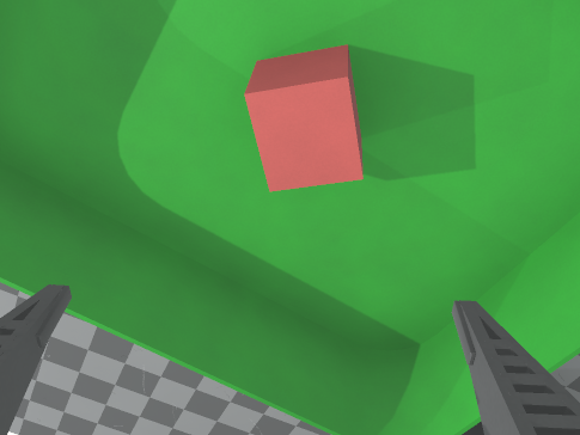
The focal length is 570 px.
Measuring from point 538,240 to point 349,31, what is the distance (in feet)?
0.465

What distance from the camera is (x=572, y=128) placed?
25.3 centimetres

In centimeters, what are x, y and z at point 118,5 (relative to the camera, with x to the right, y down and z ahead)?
(-7.0, -8.7, 24.0)

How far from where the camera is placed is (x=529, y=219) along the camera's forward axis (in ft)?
0.922

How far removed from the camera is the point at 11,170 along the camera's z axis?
286 mm

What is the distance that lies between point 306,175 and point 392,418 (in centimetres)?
14.8

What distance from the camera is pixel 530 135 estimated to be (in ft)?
0.842

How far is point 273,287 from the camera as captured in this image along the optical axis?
0.319 metres

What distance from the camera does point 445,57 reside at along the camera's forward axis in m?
0.241

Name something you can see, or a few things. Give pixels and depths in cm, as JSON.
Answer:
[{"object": "block", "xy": [306, 118], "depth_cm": 22.1}, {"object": "bin", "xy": [317, 287], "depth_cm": 31.7}]

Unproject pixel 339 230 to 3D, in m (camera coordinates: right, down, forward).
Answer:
(0.025, 0.007, 0.294)

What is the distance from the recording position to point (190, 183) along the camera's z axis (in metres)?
0.285

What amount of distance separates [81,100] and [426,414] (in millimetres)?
230

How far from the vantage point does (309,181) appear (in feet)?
0.775
